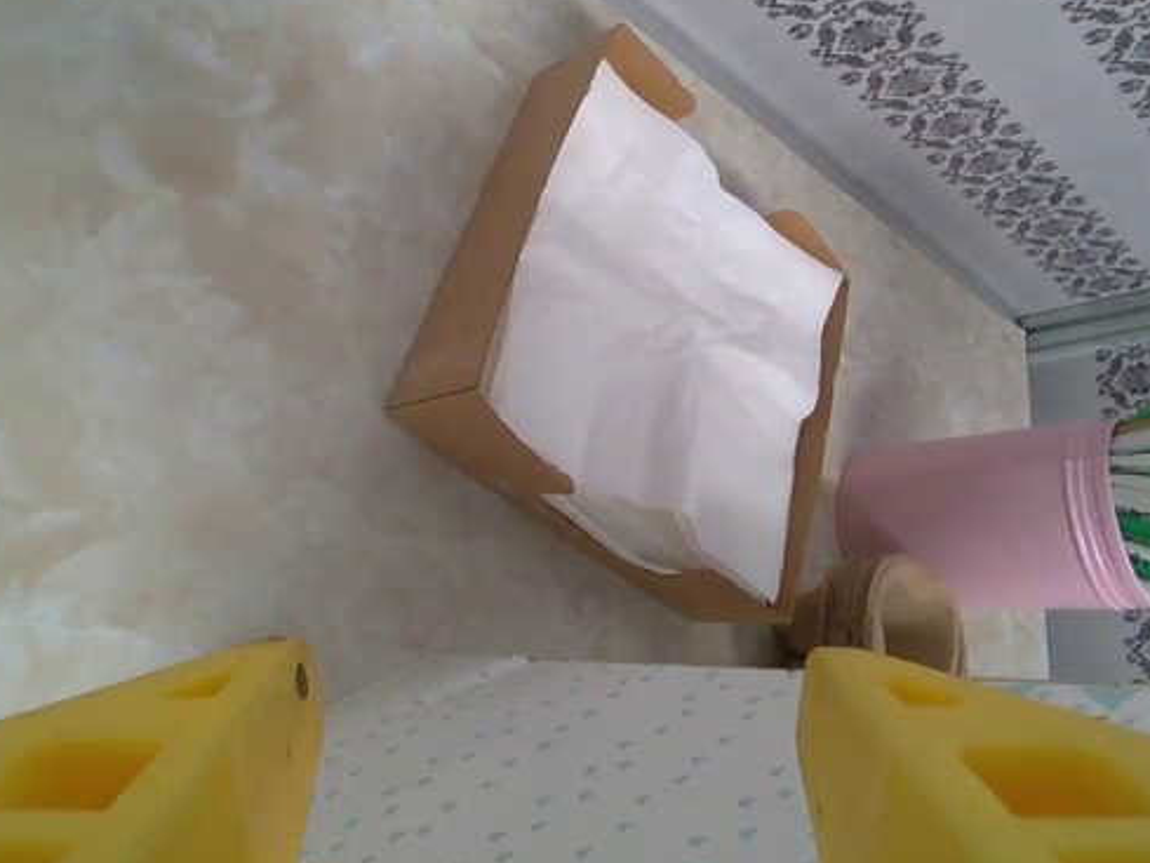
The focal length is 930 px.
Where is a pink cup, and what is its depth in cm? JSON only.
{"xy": [1010, 518], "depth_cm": 50.2}
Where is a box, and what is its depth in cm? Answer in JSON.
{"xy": [436, 403], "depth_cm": 34.4}
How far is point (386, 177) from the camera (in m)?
0.391
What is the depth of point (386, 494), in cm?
36.1
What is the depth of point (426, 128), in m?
0.412
